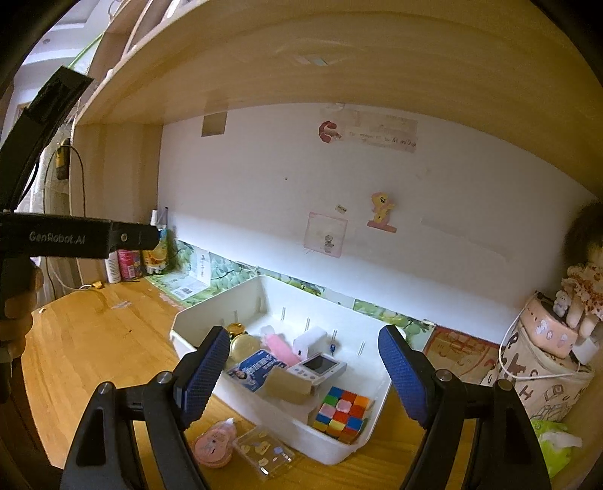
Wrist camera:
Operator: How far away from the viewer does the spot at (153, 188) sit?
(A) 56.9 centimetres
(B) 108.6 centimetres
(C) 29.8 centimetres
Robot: A
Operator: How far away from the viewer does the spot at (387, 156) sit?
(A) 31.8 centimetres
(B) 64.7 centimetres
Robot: A
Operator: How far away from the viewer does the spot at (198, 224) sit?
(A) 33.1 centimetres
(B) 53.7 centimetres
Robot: B
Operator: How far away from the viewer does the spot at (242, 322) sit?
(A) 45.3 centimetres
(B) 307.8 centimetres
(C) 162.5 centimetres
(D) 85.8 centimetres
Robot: A
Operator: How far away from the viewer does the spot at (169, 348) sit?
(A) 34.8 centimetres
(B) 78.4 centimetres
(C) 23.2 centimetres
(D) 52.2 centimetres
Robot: A
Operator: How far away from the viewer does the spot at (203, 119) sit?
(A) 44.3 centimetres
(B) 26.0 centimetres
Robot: A
